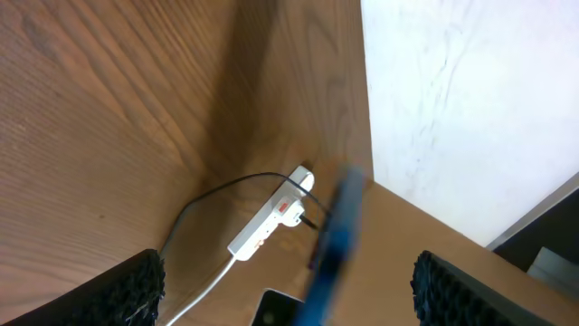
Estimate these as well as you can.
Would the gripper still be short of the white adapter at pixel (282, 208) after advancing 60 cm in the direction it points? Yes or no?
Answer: No.
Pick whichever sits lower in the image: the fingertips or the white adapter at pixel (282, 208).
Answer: The fingertips.
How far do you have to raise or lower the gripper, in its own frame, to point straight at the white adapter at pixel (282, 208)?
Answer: Down 22.8 cm.
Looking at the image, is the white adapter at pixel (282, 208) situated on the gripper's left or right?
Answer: left
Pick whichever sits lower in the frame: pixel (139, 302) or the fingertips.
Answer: Pixel (139, 302).
